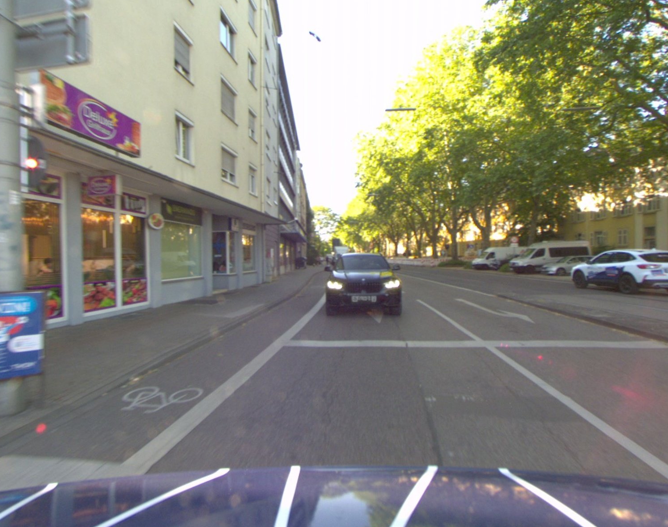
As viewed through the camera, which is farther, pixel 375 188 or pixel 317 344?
pixel 375 188

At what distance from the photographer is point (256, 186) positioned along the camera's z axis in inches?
796

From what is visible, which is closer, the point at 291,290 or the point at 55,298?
the point at 55,298

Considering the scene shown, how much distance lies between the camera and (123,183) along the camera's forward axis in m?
8.31

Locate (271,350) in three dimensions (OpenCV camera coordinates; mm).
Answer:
(-1213, 1594, 7351)

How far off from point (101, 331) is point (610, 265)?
58.8 feet

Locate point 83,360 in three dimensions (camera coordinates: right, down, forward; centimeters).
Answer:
(-393, 151, 592)

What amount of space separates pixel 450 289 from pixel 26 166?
64.3ft

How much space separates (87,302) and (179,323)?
80.1 inches

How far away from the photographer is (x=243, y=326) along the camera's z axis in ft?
31.5

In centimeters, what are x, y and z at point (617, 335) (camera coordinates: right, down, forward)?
(546, 141, 854)

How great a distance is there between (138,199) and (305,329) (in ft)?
18.3

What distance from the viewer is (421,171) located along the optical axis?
48033mm

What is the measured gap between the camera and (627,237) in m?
43.0

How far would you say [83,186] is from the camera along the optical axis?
7.65 metres

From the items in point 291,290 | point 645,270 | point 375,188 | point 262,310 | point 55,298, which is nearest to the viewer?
point 55,298

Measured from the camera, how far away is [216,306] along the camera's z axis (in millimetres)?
12385

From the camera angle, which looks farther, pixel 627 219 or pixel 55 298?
pixel 627 219

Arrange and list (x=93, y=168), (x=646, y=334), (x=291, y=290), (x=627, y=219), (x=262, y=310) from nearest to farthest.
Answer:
1. (x=93, y=168)
2. (x=646, y=334)
3. (x=262, y=310)
4. (x=291, y=290)
5. (x=627, y=219)

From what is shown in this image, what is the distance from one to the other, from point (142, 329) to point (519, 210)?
53.6 metres

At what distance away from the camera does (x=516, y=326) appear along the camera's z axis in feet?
33.9

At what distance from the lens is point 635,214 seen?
41.9 m

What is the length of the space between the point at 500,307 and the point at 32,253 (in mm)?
14782
